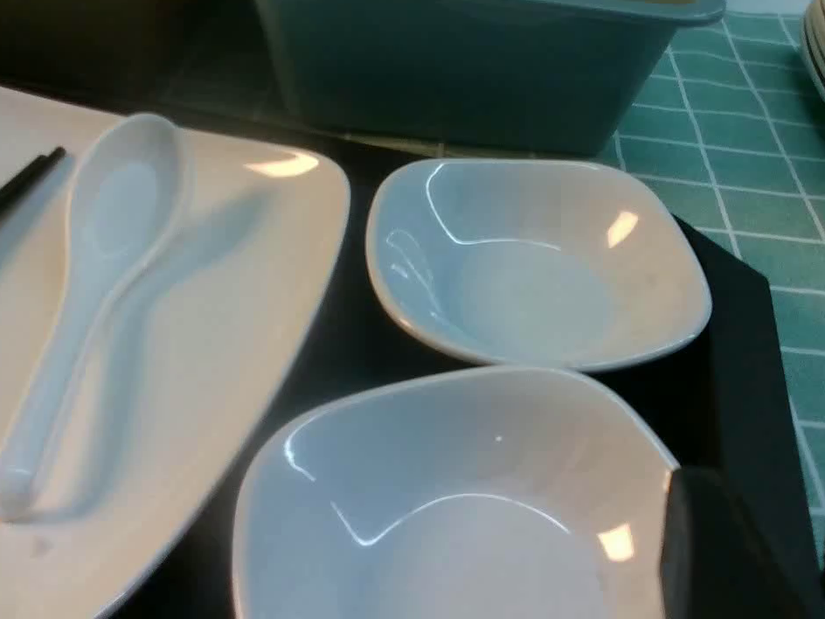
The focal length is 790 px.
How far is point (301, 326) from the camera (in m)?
0.272
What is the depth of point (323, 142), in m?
0.370
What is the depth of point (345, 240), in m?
0.331
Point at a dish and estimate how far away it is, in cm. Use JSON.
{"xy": [537, 272], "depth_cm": 33.1}
